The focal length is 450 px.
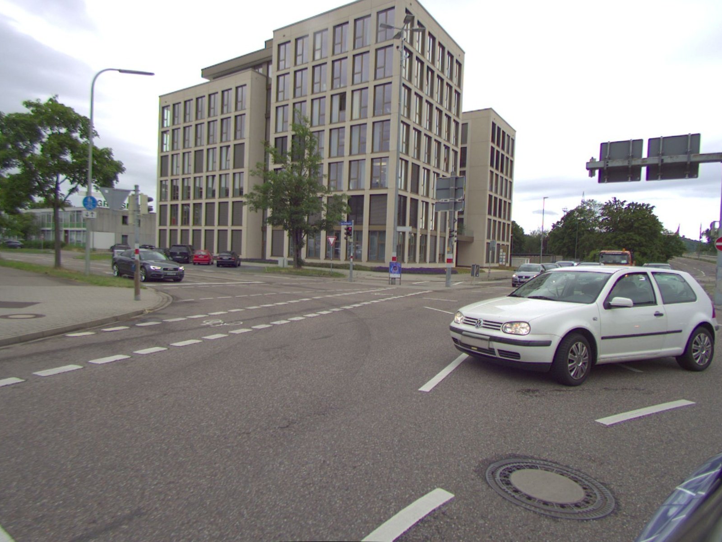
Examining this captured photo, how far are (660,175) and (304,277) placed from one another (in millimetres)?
18576

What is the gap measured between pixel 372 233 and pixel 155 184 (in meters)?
38.2

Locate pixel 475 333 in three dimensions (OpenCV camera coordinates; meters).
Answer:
(1.54, 0.81, 6.18)

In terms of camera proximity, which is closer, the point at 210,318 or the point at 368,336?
the point at 368,336

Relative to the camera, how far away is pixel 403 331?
893 cm

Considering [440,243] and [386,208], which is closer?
[386,208]

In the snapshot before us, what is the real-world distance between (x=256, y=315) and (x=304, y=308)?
1957mm

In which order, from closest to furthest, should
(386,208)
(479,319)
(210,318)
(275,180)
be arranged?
(479,319) → (210,318) → (275,180) → (386,208)

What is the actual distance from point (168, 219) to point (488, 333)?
215ft

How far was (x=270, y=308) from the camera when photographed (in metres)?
11.7

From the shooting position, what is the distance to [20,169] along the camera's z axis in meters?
21.5

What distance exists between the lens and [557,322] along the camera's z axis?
5.57m

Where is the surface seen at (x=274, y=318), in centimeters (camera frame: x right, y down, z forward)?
(-196, 103, 994)

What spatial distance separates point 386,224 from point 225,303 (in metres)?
32.5

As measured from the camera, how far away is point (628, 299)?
6460 mm

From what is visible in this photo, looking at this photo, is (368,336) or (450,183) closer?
(368,336)

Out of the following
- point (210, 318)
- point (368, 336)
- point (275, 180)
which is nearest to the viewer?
point (368, 336)

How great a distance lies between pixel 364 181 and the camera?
45363mm

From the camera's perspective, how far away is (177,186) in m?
62.0

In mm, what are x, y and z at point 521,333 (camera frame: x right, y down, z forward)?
(1931, 722, 5582)

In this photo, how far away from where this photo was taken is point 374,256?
45.6m

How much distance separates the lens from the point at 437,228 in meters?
53.0

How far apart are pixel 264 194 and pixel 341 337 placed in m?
29.2
